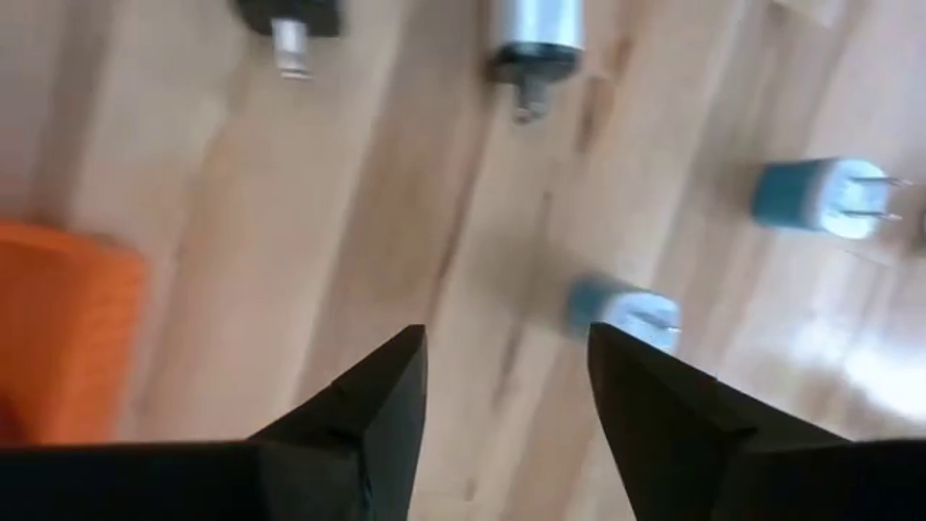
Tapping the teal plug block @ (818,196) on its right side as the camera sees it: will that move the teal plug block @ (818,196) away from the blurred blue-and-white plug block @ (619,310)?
no
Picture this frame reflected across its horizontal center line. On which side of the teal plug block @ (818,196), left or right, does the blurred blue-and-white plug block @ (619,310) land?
left
